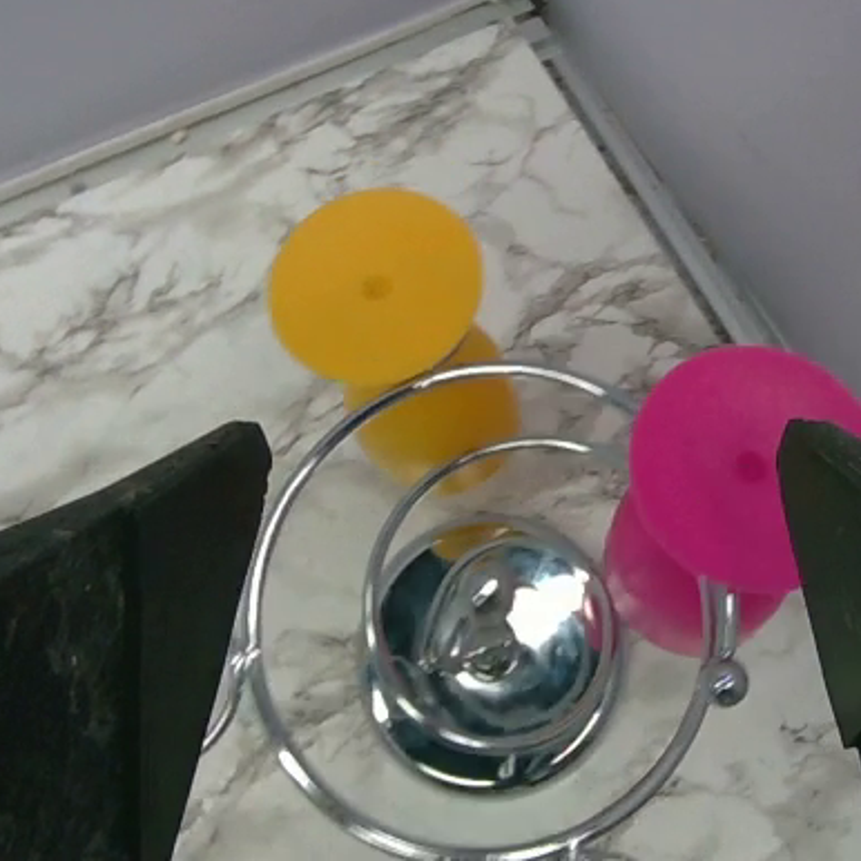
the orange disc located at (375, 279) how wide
7.2 cm
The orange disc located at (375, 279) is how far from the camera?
30.6 cm
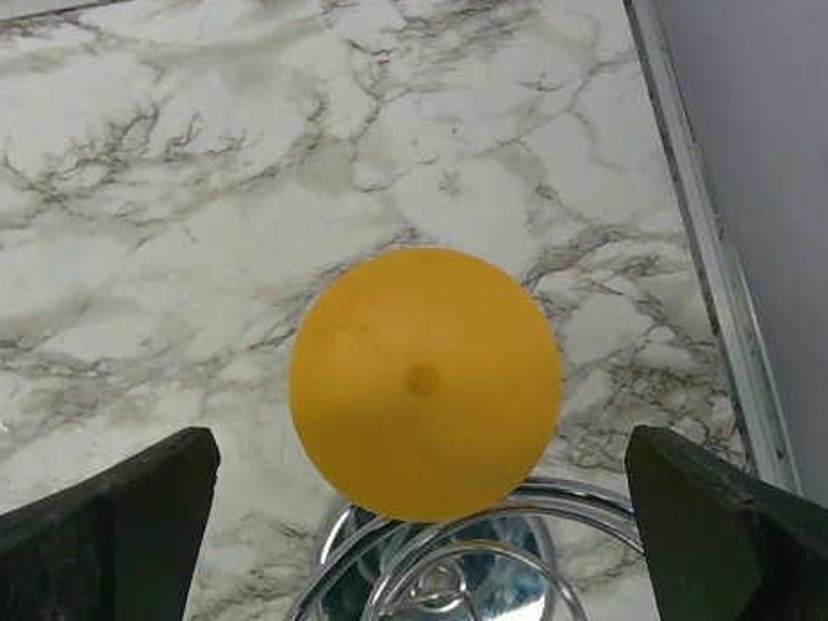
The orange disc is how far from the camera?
19.2 cm
